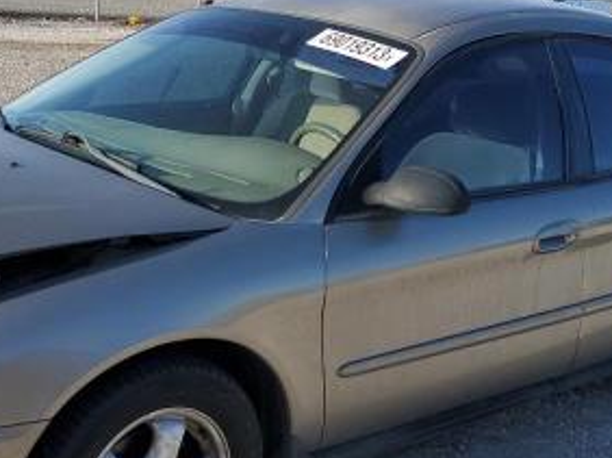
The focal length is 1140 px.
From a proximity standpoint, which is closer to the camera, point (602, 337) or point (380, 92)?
point (380, 92)

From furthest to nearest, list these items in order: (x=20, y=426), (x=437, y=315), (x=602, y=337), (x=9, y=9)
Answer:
(x=9, y=9)
(x=602, y=337)
(x=437, y=315)
(x=20, y=426)

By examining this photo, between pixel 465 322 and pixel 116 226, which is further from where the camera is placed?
pixel 465 322

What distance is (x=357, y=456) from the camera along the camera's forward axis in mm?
3415

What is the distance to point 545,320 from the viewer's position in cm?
389

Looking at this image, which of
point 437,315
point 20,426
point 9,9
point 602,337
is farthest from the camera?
point 9,9

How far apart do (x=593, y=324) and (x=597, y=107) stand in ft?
2.56

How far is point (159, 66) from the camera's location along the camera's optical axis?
4032 mm

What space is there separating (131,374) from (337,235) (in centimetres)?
77

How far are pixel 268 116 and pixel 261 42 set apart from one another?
15.5 inches

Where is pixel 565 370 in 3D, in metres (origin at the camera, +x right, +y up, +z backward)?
(0.92, -0.50, -4.10)

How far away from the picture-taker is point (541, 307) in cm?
386

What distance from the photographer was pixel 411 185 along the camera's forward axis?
3.21m

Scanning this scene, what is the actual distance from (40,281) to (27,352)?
0.22 m

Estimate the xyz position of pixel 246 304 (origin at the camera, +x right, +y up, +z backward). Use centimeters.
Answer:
(-16, -20, -294)

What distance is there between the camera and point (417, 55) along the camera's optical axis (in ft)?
11.9

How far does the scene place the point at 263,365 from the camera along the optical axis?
305cm

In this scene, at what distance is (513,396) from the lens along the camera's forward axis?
3903mm

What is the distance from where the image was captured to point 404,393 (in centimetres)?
347

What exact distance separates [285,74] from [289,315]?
3.26ft

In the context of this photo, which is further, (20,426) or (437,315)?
(437,315)

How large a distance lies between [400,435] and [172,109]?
1.30m

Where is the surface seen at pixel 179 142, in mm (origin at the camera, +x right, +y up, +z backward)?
(-400, 273, -3577)
